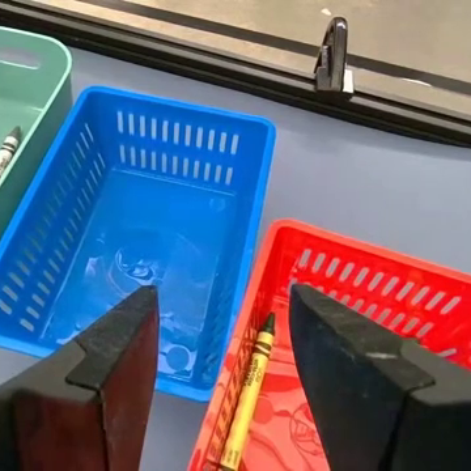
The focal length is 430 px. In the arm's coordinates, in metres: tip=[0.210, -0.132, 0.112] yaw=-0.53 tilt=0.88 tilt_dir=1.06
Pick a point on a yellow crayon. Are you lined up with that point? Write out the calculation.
Yellow crayon: at (251, 387)
Spot straight below the gripper: (220, 366)
Gap right in the picture ≈ 0.017 m
Gap up in the picture ≈ 0.000 m
Picture right, in the arm's axes = (cos(yaw), sin(yaw)) = (cos(-0.53), sin(-0.53)) = (0.863, -0.506)
Picture up, in the arm's axes = (-sin(yaw), cos(yaw)) = (0.506, 0.863)
Move = gap right × picture right + gap up × picture up = 0.017 × (0.863, -0.506) + 0.000 × (0.506, 0.863) = (0.015, -0.009) m
Goal = tip + move = (0.210, -0.132) + (0.015, -0.009) = (0.225, -0.141) m
Distance to move = √(0.015² + (-0.009)²) = 0.017 m
Lined up (within 0.02 m)? 0.017 < 0.02, so yes
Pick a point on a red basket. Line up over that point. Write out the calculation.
Red basket: at (445, 291)
Spot straight below the gripper: (220, 366)
Gap right in the picture ≈ 0.106 m
Gap up in the picture ≈ 0.035 m
Picture right, in the arm's axes = (cos(yaw), sin(yaw)) = (cos(-0.53), sin(-0.53)) = (0.863, -0.506)
Picture up, in the arm's axes = (-sin(yaw), cos(yaw)) = (0.506, 0.863)
Move = gap right × picture right + gap up × picture up = 0.106 × (0.863, -0.506) + 0.035 × (0.506, 0.863) = (0.109, -0.023) m
Goal = tip + move = (0.210, -0.132) + (0.109, -0.023) = (0.319, -0.155) m
Distance to move = √(0.109² + (-0.023)²) = 0.111 m
Lined up already (within 0.02 m)? 0.111 ≥ 0.02, so no
